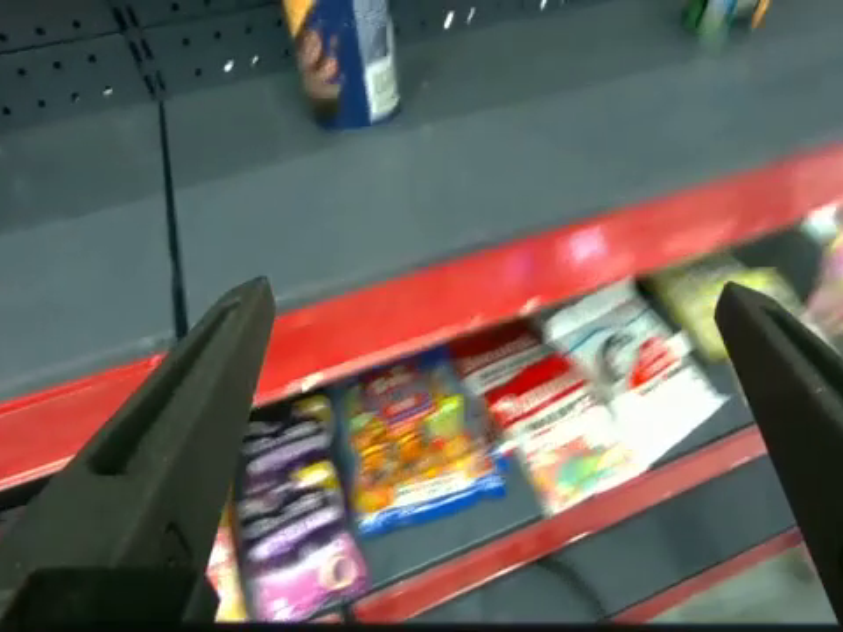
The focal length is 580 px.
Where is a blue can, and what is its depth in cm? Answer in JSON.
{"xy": [341, 28], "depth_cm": 34.2}
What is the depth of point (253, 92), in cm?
45.2
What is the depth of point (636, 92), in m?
0.407
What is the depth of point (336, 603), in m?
0.557
